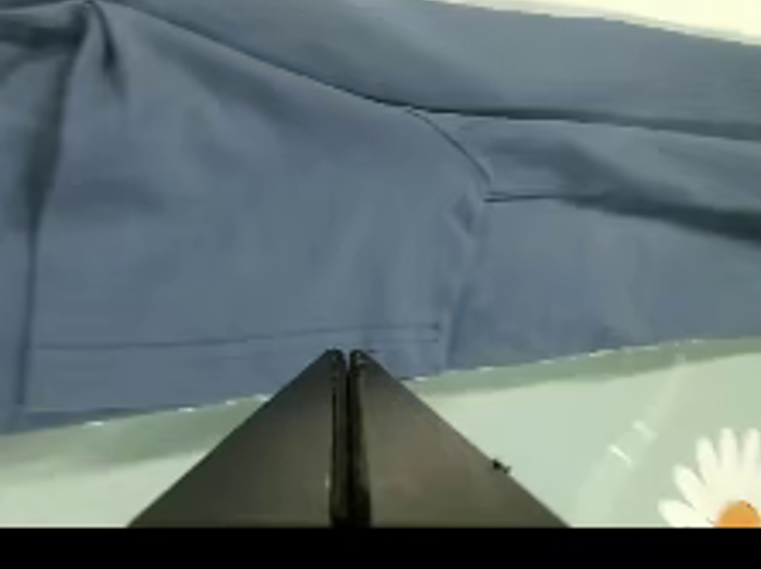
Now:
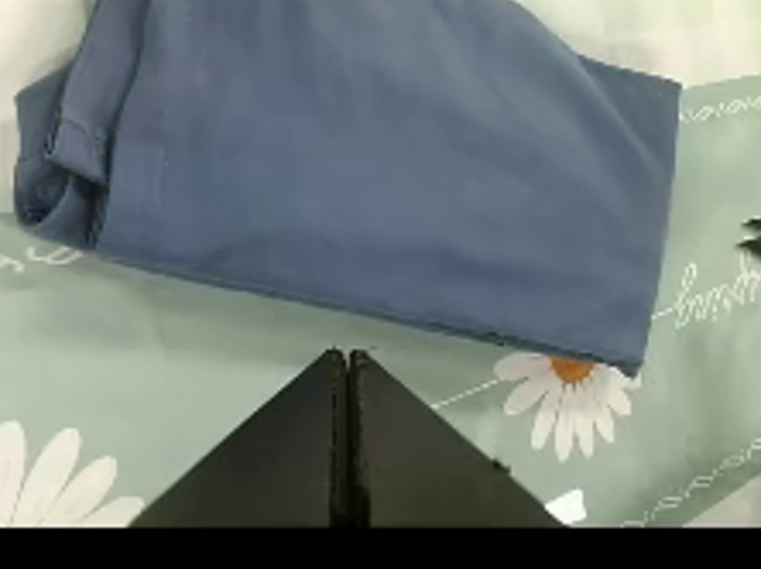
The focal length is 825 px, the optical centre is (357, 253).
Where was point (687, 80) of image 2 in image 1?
out of view
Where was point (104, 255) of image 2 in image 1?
hidden
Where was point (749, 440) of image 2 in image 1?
out of view
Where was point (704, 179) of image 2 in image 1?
out of view
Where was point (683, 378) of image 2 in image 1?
out of view
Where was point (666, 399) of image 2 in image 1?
out of view
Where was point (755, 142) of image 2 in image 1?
out of view
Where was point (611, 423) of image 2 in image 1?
out of view
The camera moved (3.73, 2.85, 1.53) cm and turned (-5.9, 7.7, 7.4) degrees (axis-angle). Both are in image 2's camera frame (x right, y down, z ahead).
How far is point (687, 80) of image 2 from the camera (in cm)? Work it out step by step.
Same point in image 1: out of view, so can't triangulate
Depth by eye ≈ 54.7 cm
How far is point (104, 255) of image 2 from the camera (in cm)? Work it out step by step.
Same point in image 1: hidden, so can't triangulate
Depth by eye ≈ 32.1 cm
